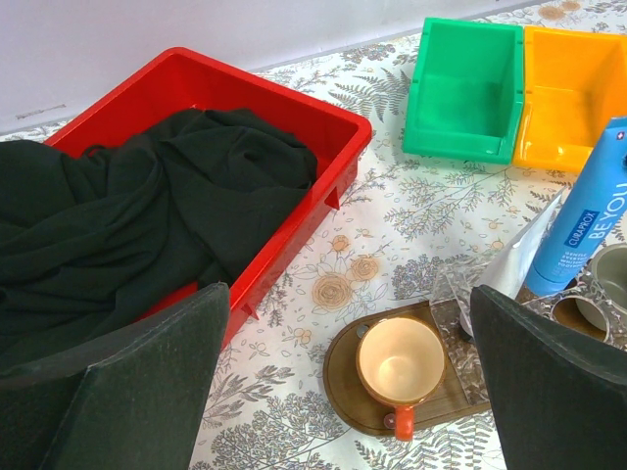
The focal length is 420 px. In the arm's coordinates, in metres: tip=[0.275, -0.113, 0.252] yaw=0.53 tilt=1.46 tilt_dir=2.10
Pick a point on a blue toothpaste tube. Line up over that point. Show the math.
Blue toothpaste tube: pixel (606, 190)
Spot straight below the gripper: (366, 416)
Offset right in the image ≈ 0.134 m
Offset up in the image ≈ 0.079 m
Image right, in the arm's axes = (cos(yaw), sin(yaw)) = (cos(0.53), sin(0.53)) = (0.863, 0.506)
Image up, in the arm's axes = (-sin(yaw), cos(yaw)) = (-0.506, 0.863)
Move = offset right × image right + offset up × image up = 0.134 × (0.863, 0.506) + 0.079 × (-0.506, 0.863) = (0.076, 0.136) m
Target = tip + move = (0.275, -0.113) + (0.076, 0.136) = (0.351, 0.023) m
Distance to move = √(0.076² + 0.136²) = 0.156 m
Lined up before moving (within 0.02 m)? 0.156 ≥ 0.02, so no
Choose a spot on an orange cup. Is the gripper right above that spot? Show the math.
Orange cup: pixel (402, 354)
Spot straight below the gripper: (366, 416)
Offset right in the image ≈ 0.027 m
Offset up in the image ≈ 0.033 m
Image right, in the arm's axes = (cos(yaw), sin(yaw)) = (cos(0.53), sin(0.53)) = (0.863, 0.506)
Image up, in the arm's axes = (-sin(yaw), cos(yaw)) = (-0.506, 0.863)
Move = offset right × image right + offset up × image up = 0.027 × (0.863, 0.506) + 0.033 × (-0.506, 0.863) = (0.007, 0.042) m
Target = tip + move = (0.275, -0.113) + (0.007, 0.042) = (0.282, -0.071) m
Distance to move = √(0.007² + 0.042²) = 0.043 m
Lined up (within 0.02 m)? 0.043 ≥ 0.02, so no
